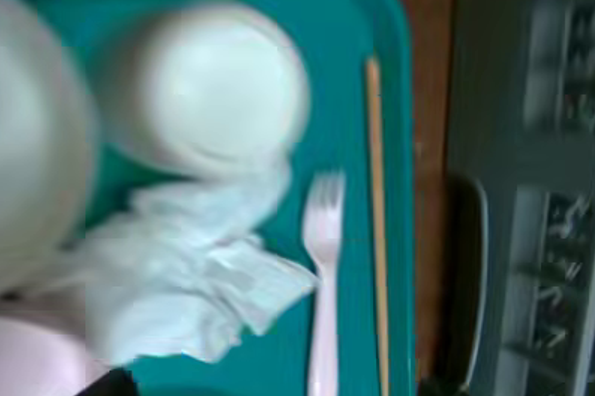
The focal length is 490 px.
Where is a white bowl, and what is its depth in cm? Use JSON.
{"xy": [209, 93], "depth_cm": 15.8}
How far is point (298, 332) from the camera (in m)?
0.30
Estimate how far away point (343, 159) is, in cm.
28.9
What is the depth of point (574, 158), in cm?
25.4
